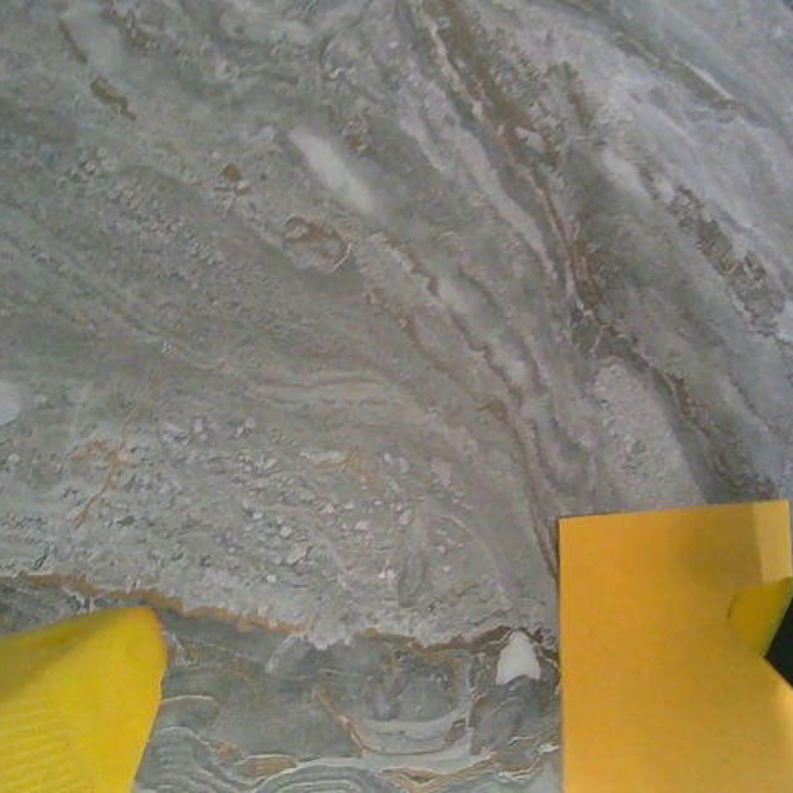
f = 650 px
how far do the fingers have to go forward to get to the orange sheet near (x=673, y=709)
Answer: 4.7 in
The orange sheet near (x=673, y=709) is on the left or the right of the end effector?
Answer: Right
